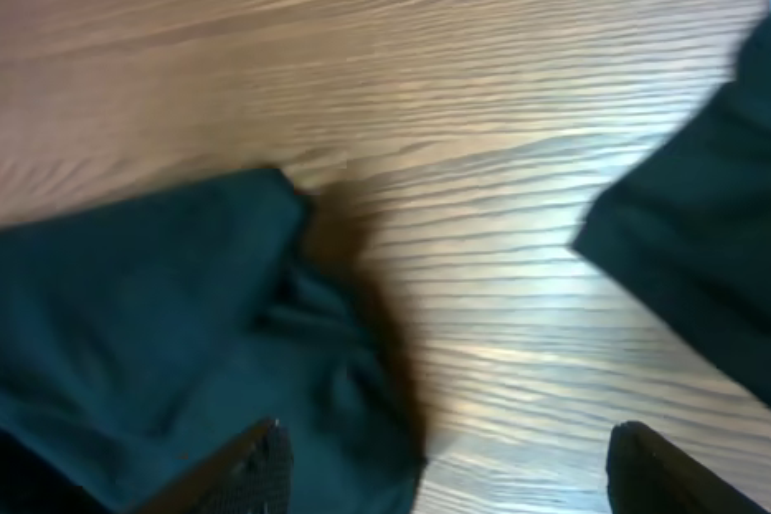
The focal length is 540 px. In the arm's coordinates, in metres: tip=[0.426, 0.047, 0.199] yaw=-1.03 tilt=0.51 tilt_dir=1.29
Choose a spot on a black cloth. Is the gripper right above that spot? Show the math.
Black cloth: at (761, 230)
Going straight down, the gripper lands at: (587, 295)
Gap right in the image: about 0.080 m
Gap up in the image: about 0.036 m
Image right, in the arm's axes = (cos(yaw), sin(yaw)) = (cos(-1.03), sin(-1.03)) = (0.515, -0.857)
Image up, in the arm's axes = (-sin(yaw), cos(yaw)) = (0.857, 0.515)
Move = gap right * image right + gap up * image up = 0.080 * (0.515, -0.857) + 0.036 * (0.857, 0.515) = (0.072, -0.050) m
New position = tip + move = (0.426, 0.047) + (0.072, -0.050) = (0.498, -0.003) m
Distance to move = sqrt(0.072^2 + (-0.050)^2) = 0.088 m
Lined up (within 0.02 m)? 0.088 >= 0.02, so no
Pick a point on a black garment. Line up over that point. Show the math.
Black garment: at (215, 331)
Going straight down, the gripper lands at: (587, 295)
Gap right in the image: about -0.168 m
Gap up in the image: about -0.016 m
Image right, in the arm's axes = (cos(yaw), sin(yaw)) = (cos(-1.03), sin(-1.03)) = (0.515, -0.857)
Image up, in the arm's axes = (-sin(yaw), cos(yaw)) = (0.857, 0.515)
Move = gap right * image right + gap up * image up = -0.168 * (0.515, -0.857) + (-0.016) * (0.857, 0.515) = (-0.100, 0.136) m
New position = tip + move = (0.426, 0.047) + (-0.100, 0.136) = (0.326, 0.183) m
Distance to move = sqrt((-0.100)^2 + 0.136^2) = 0.169 m
Lined up before the move (within 0.02 m)? 0.169 >= 0.02, so no
